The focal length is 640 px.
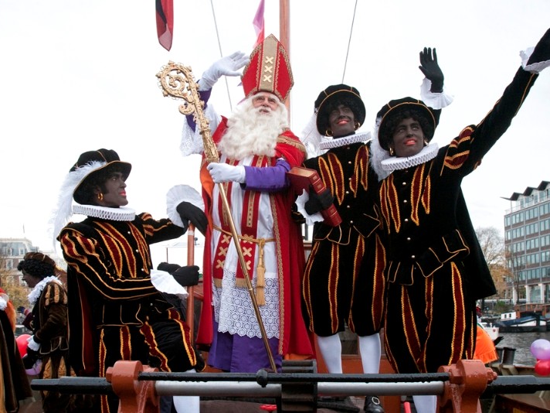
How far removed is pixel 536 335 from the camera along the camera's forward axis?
117ft

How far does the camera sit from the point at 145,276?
371 cm

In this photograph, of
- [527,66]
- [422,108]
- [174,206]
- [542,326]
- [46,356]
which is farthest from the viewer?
[542,326]

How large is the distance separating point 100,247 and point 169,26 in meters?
2.15

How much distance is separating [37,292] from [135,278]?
2931 millimetres

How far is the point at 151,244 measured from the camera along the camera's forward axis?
4.15 m

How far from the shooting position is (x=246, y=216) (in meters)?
4.19

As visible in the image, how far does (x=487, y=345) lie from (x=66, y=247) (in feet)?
11.3

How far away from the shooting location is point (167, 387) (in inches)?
64.3

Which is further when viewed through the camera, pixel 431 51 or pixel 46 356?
pixel 46 356

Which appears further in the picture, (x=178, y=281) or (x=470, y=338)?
(x=178, y=281)

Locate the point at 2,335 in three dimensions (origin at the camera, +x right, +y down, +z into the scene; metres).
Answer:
(-2.24, 1.06, 5.29)

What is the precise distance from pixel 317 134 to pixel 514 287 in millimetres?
73454

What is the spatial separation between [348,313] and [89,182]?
172cm

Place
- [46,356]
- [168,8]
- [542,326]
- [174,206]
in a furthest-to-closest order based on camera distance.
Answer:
1. [542,326]
2. [46,356]
3. [168,8]
4. [174,206]

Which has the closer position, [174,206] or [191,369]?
[191,369]

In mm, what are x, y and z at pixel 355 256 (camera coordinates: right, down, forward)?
(474, 293, 3767)

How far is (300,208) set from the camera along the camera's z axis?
3821mm

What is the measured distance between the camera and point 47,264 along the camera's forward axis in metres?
6.35

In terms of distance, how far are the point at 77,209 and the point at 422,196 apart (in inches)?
77.2

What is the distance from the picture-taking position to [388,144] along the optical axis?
3.55 meters

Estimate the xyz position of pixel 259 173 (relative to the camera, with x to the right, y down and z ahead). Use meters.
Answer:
(-0.09, -0.21, 4.01)

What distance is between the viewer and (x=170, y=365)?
338 centimetres
